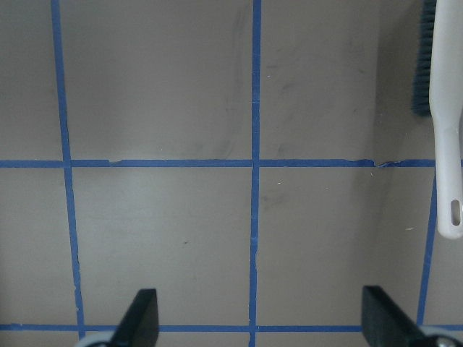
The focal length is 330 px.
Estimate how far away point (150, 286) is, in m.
0.468
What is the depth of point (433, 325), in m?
0.476
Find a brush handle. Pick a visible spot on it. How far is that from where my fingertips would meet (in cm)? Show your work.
Where the fingertips would meet: at (258, 296), depth ≈ 16.0 cm
Brush handle: at (445, 134), depth ≈ 36.7 cm
Forward = object depth − fingertip depth = 36.7 − 16.0 = 20.7 cm
Right of the fingertips ≈ 22.1 cm
Down from the fingertips ≈ -10.1 cm
Straight-line distance = √(forward² + right² + down²) = √(20.7² + 22.1² + (-10.1)²) = 31.9 cm
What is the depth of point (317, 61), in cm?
41.0
